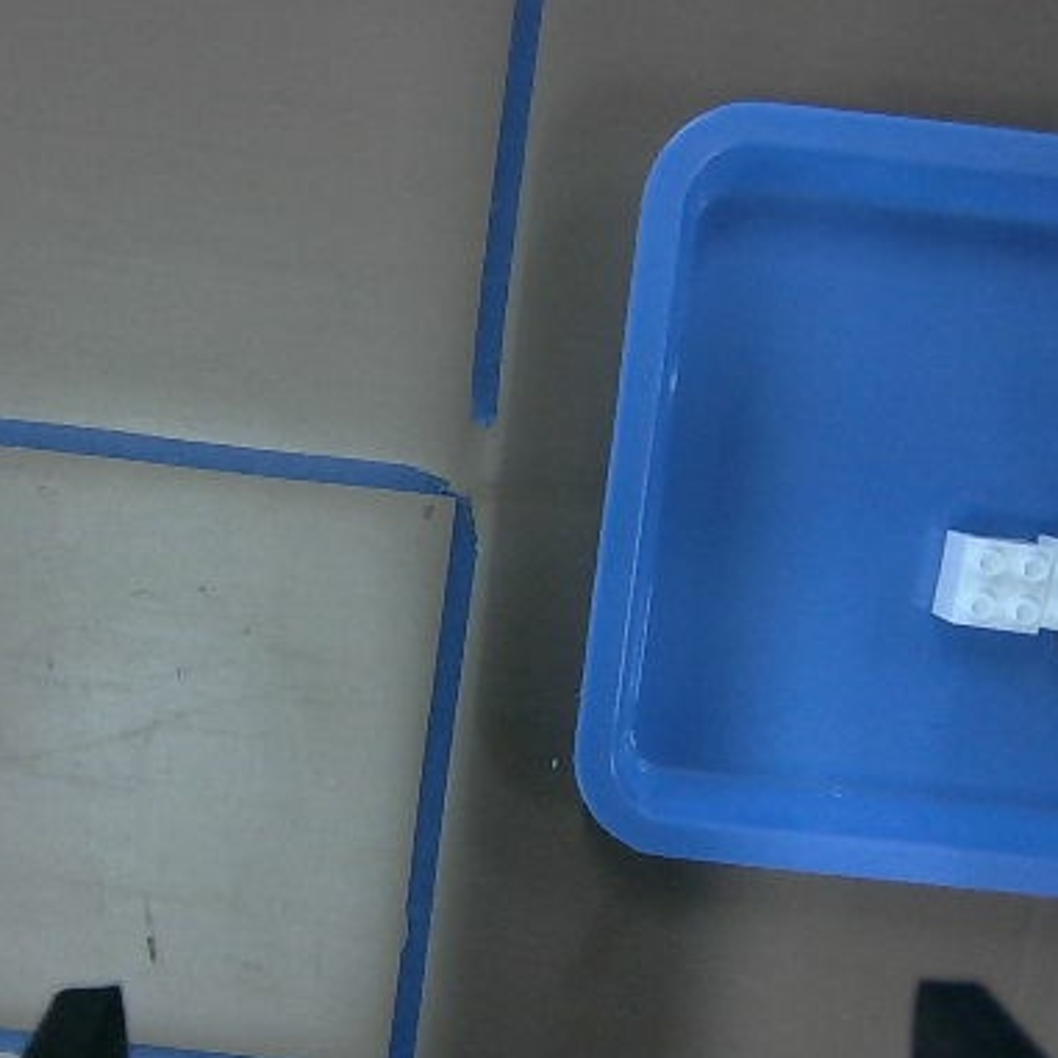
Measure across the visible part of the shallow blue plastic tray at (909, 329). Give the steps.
Actual span: about 26.5 cm
Edge pixels: (936, 881), (1015, 133)
Span in the image = sqrt((1015 - 936)^2 + (881 - 133)^2) = 752 px
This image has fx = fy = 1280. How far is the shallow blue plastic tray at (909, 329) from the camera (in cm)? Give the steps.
Depth = focal length * actual span / span in the image = 1280 * 26.5 / 752 = 45.1 cm
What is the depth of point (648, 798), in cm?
47.6
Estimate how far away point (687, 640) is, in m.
0.487
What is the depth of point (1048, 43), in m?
0.462
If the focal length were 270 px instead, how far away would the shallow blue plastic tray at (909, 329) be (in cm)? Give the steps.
Depth = focal length * actual span / span in the image = 270 * 26.5 / 752 = 9.5 cm
